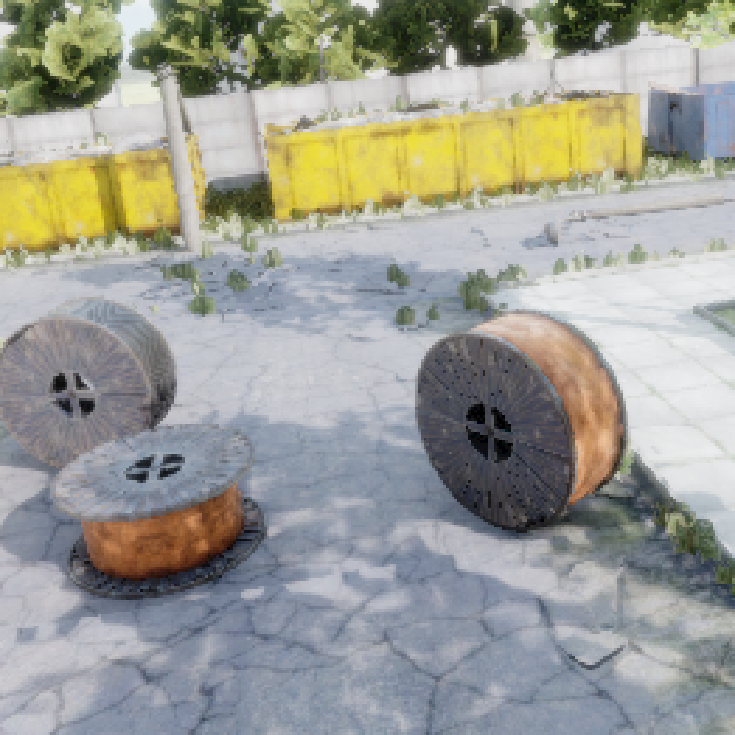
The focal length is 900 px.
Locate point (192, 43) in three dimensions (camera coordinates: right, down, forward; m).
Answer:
(-7.13, -13.33, 35.84)

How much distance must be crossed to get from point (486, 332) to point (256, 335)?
333 inches

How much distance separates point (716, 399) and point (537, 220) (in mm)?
12604

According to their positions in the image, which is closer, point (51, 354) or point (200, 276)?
point (51, 354)

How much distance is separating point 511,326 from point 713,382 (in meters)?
4.71

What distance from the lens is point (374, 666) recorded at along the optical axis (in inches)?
300

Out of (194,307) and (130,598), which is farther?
(194,307)

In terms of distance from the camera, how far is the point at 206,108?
32620 millimetres

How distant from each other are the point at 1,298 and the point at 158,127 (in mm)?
13208

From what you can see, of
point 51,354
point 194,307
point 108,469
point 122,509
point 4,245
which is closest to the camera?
point 122,509

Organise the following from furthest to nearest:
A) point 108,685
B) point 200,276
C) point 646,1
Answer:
point 646,1, point 200,276, point 108,685

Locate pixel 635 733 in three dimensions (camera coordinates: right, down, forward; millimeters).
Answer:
(1897, 2542, 6522)

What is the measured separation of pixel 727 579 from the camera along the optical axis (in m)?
8.03

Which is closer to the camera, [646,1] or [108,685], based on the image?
[108,685]

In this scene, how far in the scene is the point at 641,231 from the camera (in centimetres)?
2103

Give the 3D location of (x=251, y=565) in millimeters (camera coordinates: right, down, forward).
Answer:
(-1153, 1939, 9287)

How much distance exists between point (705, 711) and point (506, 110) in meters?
22.7

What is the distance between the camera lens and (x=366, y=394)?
13.3 metres

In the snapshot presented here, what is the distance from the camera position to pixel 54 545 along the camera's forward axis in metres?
10.1

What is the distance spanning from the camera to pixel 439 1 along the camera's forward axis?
37512 mm

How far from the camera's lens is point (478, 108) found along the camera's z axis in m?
28.0

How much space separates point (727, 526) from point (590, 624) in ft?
6.90

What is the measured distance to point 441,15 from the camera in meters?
38.6
